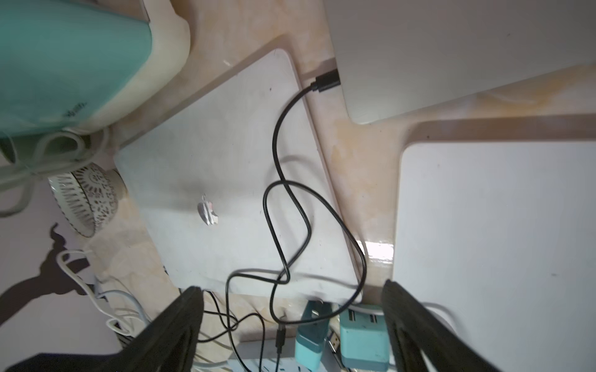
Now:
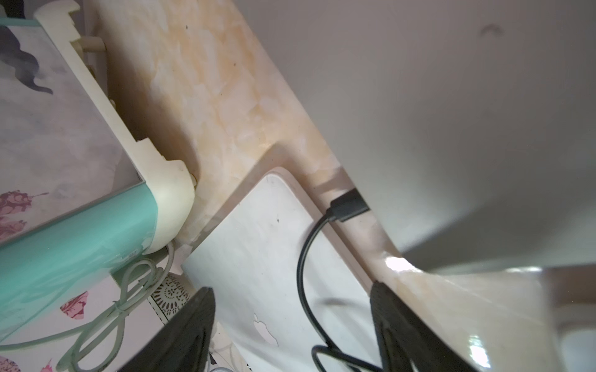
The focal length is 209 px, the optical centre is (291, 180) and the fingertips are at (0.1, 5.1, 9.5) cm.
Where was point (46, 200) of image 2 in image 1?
out of view
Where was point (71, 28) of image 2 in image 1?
out of view
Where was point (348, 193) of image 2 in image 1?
[329, 72]
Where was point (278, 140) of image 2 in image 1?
[287, 32]
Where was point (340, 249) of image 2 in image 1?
[308, 117]
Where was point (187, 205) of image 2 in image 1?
[172, 71]
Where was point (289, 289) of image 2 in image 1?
[255, 155]
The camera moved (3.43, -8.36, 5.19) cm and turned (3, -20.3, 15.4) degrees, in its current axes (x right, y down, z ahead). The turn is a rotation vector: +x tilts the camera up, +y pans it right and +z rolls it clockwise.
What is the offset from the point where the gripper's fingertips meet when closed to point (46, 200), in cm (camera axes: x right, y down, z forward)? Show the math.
Same point in image 1: out of view, so can't triangulate
Depth by eye ≈ 12.4 cm
Right of the camera = (x − centre x) × depth ÷ focal length = (46 − 291) × 12.4 ÷ 209 = -14.5 cm
Down from the camera = (y − centre y) × depth ÷ focal length = (200 − 180) × 12.4 ÷ 209 = 1.2 cm
From the fingertips = (right, down, depth) − fingertips = (-14.5, 1.2, 12.4) − (0.1, 5.1, 9.5) = (-14.6, -3.9, 2.9) cm
Would the fingertips close on that exact spot? no
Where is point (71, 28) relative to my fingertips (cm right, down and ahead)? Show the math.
Same point in image 1: out of view, so can't triangulate
Depth by eye ≈ 15.7 cm
Right of the camera ≈ -16.7 cm
Down from the camera ≈ -10.7 cm
From the fingertips = (right, down, depth) − fingertips = (-16.7, -10.7, 15.7) − (0.1, 5.1, 9.5) = (-16.8, -15.8, 6.2) cm
Would the fingertips close on that exact spot? no
